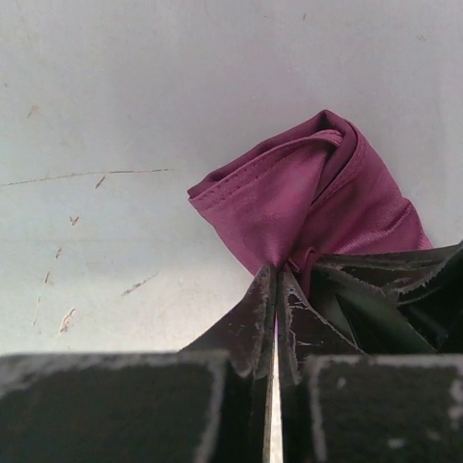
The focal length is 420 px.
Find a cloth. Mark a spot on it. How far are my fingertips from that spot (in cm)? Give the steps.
Where the fingertips would meet: pixel (278, 282), depth ≈ 14.9 cm
Cloth: pixel (305, 200), depth ≈ 15.2 cm
Ahead = object depth - fingertip depth = 15.2 - 14.9 = 0.3 cm
Right of the fingertips ≈ 1.0 cm
Down from the fingertips ≈ -3.0 cm
Straight-line distance = √(ahead² + right² + down²) = √(0.3² + 1.0² + (-3.0)²) = 3.2 cm
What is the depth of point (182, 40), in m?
0.177
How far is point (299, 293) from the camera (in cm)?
11.9
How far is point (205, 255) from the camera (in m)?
0.187
